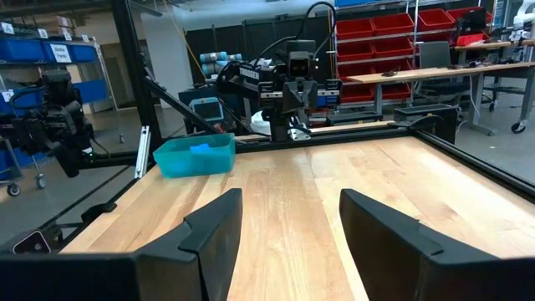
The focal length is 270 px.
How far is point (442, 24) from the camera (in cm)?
391.1
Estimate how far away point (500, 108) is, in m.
3.90
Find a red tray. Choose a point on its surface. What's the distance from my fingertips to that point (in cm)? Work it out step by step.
Where the fingertips would meet: pixel (295, 198), depth ~ 10.9 cm
Red tray: pixel (393, 24), depth ~ 398.4 cm
Forward = object depth - fingertip depth = 398.4 - 10.9 = 387.5 cm
Right of the fingertips ~ 183.9 cm
Down from the fingertips ~ -191.2 cm
Straight-line distance = sqrt(forward**2 + right**2 + down**2) = sqrt(387.5**2 + 183.9**2 + (-191.2)**2) = 469.6 cm
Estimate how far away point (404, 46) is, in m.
4.06
